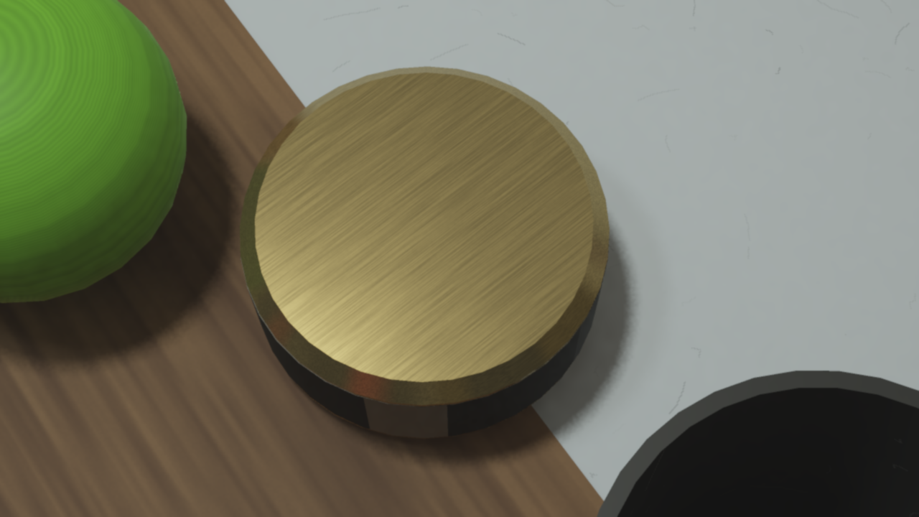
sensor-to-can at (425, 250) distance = 33 centimetres
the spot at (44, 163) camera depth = 31 centimetres
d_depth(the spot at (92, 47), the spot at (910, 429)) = 7 centimetres
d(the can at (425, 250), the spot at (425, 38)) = 9 centimetres
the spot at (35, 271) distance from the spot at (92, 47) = 5 centimetres
